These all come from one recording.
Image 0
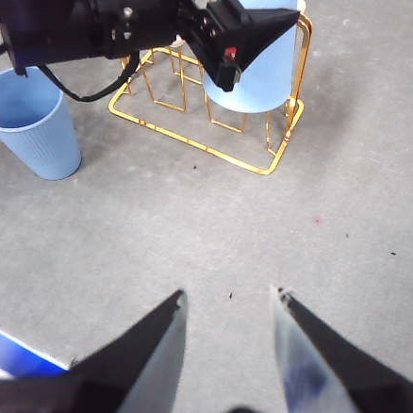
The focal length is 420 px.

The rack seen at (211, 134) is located 42 centimeters from the end effector's fingertips.
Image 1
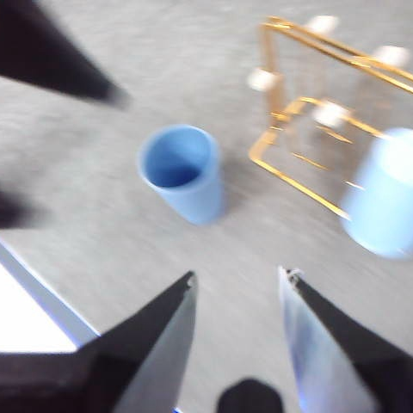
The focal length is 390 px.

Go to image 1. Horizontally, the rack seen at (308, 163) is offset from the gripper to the right.
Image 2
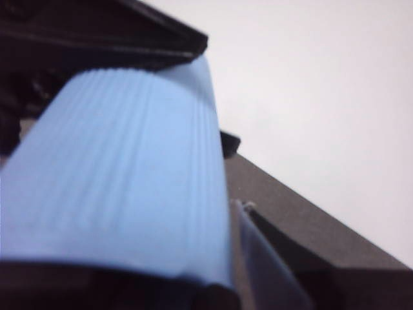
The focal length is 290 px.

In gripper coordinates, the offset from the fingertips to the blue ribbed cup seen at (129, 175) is 2 centimeters left, 4 centimeters up and 5 centimeters back.
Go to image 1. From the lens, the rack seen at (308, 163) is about 50 centimeters away.
